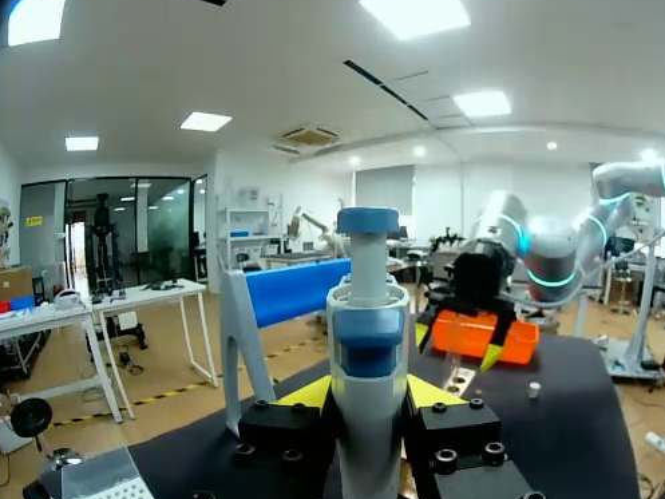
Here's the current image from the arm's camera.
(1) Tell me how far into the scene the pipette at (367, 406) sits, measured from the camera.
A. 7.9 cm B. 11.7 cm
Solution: A
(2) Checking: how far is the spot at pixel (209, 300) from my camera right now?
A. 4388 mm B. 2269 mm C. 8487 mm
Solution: A
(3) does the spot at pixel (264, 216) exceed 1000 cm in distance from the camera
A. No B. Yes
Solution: A
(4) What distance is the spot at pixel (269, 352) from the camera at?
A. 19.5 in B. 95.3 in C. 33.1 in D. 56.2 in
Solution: B
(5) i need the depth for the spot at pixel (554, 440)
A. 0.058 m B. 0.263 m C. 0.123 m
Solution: B
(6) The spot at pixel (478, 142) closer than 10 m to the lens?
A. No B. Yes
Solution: B
